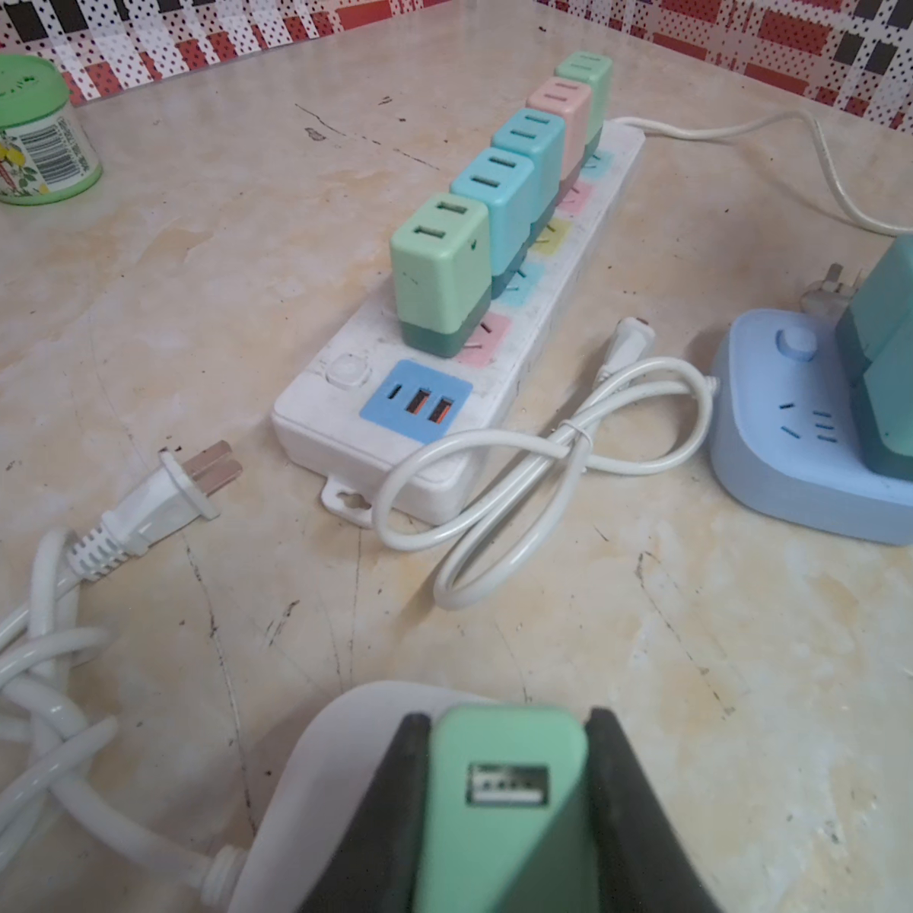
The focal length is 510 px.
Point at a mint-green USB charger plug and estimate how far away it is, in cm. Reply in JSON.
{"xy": [507, 857], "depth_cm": 7.1}
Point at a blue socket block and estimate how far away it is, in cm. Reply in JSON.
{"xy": [416, 401], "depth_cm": 20.3}
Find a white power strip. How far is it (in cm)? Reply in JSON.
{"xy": [330, 439], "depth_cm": 18.8}
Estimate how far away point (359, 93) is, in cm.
42.6
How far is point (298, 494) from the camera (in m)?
0.208
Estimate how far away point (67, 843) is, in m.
0.142
